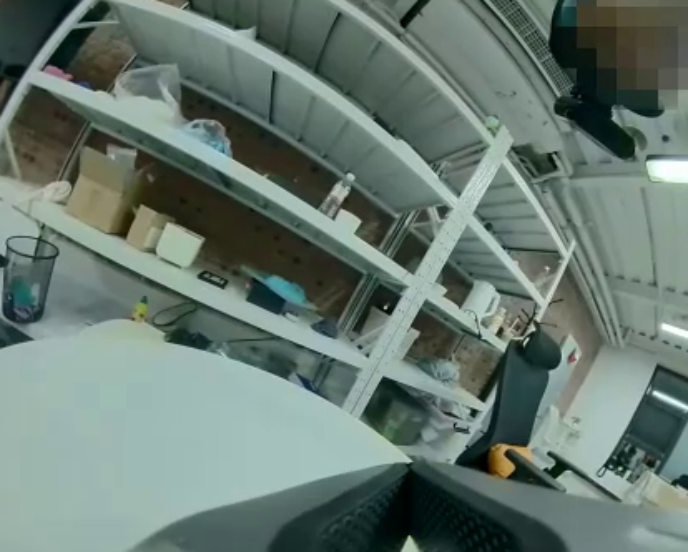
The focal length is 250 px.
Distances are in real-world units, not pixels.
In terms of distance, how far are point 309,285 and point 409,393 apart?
91.6 centimetres

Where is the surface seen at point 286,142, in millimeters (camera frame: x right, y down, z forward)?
(-345, -776, 1456)

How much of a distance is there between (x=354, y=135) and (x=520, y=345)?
1157 millimetres

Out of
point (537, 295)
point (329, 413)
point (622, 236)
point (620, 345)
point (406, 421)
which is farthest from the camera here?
point (620, 345)

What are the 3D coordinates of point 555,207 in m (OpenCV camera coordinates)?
(1.791, -0.713, 1.746)

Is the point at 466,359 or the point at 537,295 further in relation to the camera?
the point at 466,359

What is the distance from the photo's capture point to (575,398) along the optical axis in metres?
2.867

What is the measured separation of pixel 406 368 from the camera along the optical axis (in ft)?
4.179

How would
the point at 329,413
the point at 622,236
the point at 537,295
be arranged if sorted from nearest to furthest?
the point at 329,413 → the point at 537,295 → the point at 622,236

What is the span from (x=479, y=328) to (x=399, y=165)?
919 mm

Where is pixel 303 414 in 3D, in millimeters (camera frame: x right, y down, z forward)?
(-62, 186, 312)

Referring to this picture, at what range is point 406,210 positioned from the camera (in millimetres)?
1476

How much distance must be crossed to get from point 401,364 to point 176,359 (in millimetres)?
1191

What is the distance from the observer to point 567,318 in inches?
95.43

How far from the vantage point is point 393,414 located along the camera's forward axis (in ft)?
3.845

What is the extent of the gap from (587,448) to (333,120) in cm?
532.2

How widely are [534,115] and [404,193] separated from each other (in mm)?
1169

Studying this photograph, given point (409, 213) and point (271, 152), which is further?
point (409, 213)

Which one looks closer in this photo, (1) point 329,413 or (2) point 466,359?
(1) point 329,413

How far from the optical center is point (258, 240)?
1.471m

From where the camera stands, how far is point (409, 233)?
1.659m

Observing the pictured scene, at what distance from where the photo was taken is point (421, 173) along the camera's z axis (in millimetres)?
998

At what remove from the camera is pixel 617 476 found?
1577 mm
